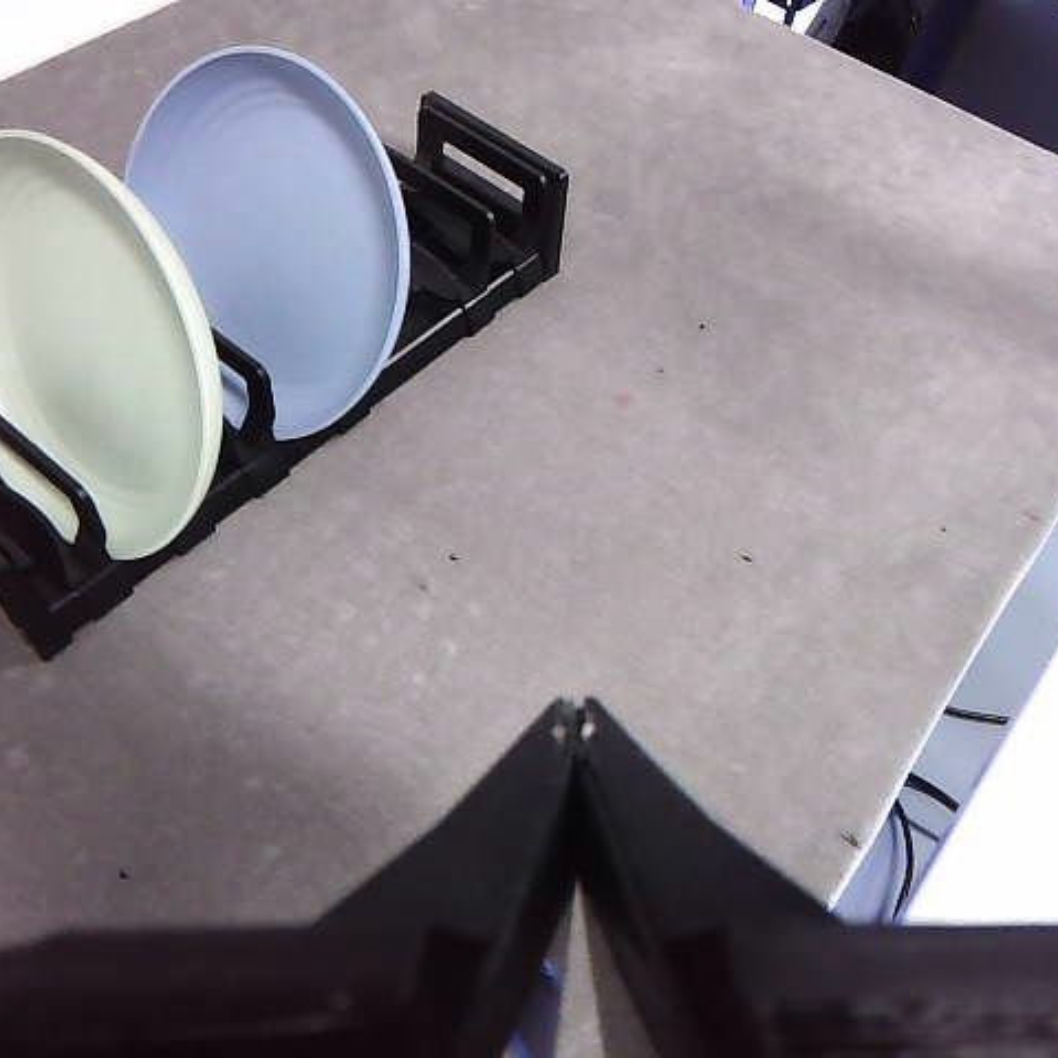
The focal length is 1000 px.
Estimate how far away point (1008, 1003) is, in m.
0.052
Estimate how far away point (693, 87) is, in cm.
83.3
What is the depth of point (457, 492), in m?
0.570
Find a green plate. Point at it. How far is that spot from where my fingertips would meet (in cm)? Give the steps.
Where the fingertips would meet: pixel (573, 732), depth ≈ 13.3 cm
Green plate: pixel (71, 340), depth ≈ 49.0 cm
Ahead = object depth − fingertip depth = 49.0 − 13.3 = 35.7 cm
Right of the fingertips ≈ -24.5 cm
Down from the fingertips ≈ -12.0 cm
Straight-line distance = √(ahead² + right² + down²) = √(35.7² + (-24.5)² + (-12.0)²) = 44.9 cm
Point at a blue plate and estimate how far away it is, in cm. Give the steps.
Position in the image: (283, 232)
Edges: (196, 61), (378, 376)
Span in the image = √((378 − 196)² + (376 − 61)²) = 364 px
Physical span ≈ 18.4 cm
Depth = focal length × physical span ÷ span in the image = 1000 × 18.4 ÷ 364 = 50.5 cm
